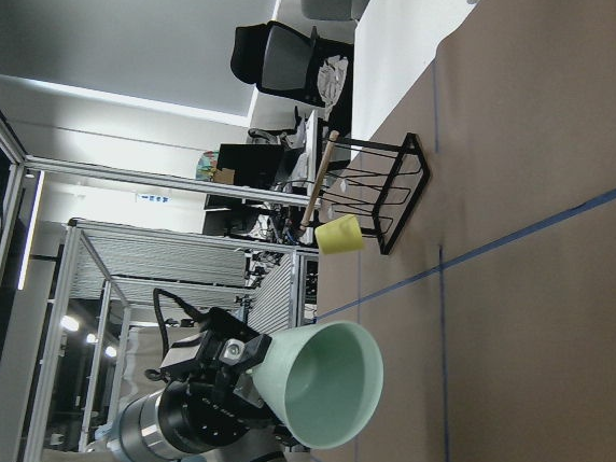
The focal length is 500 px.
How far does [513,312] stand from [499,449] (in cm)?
17.0

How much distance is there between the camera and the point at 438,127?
880mm

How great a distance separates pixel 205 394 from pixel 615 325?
15.40 inches

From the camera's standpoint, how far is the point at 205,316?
1.756ft

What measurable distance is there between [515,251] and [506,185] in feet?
0.305

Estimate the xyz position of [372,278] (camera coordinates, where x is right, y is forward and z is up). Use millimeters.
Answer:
(144, 1120, -107)

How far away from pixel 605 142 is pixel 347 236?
52.0 centimetres

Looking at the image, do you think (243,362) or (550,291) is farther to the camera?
(550,291)

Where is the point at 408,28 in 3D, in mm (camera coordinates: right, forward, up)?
(275, 1360, 552)

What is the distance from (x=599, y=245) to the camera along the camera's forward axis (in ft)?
1.629

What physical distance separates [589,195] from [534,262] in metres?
0.106

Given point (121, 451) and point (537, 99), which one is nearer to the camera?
point (121, 451)

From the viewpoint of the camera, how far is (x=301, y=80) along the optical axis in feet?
11.337

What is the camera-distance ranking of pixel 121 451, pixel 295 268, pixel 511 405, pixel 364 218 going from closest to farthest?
pixel 121 451 → pixel 511 405 → pixel 364 218 → pixel 295 268

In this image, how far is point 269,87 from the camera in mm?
3477

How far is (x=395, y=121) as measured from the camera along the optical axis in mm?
1084

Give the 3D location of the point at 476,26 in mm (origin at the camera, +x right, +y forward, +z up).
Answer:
(267, 789, 324)

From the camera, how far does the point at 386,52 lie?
1.511 m

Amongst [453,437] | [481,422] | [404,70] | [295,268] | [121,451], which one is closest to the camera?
[121,451]

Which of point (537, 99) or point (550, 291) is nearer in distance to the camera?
point (550, 291)

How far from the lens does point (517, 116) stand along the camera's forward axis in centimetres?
65.5

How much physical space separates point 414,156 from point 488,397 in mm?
481

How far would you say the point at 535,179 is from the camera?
604 millimetres
